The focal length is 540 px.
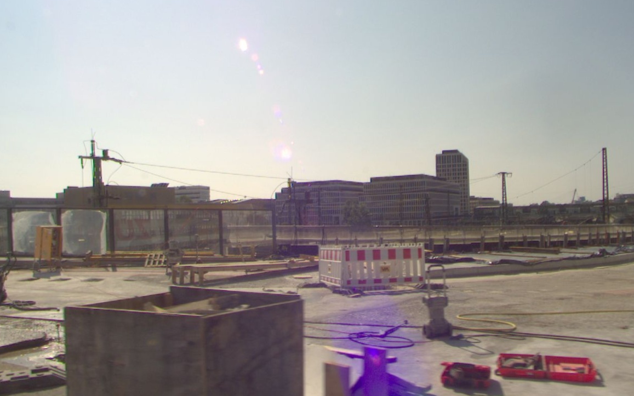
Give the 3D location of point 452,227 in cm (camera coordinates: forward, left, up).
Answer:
(2437, -617, -130)

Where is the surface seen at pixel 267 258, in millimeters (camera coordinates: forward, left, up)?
(20157, 1844, -2206)

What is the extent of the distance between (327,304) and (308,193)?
1672 cm

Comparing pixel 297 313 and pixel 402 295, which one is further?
pixel 402 295

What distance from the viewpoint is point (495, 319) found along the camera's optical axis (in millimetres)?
8260

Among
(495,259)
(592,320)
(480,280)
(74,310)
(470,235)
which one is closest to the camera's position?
(592,320)

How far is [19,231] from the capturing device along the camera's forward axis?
20.4 metres

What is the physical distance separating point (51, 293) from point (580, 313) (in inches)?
455

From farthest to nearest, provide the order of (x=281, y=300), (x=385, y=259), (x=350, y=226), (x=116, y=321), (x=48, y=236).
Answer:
(x=350, y=226)
(x=48, y=236)
(x=385, y=259)
(x=281, y=300)
(x=116, y=321)

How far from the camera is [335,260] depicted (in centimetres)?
1357

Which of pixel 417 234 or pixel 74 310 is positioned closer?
pixel 74 310

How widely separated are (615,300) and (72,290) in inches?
493

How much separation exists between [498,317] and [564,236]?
2295 centimetres

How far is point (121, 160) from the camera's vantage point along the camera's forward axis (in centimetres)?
3423

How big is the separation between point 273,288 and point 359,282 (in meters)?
2.41

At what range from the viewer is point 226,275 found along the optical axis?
56.9ft

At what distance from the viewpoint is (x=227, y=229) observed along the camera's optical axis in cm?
2037

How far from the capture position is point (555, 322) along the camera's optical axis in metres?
7.78

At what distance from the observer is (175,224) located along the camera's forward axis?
20079mm

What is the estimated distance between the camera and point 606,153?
73.1 metres

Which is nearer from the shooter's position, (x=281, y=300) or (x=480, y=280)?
(x=281, y=300)

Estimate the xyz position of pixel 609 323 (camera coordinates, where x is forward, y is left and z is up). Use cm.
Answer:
(760, -417, -173)

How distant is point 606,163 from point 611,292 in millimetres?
69265
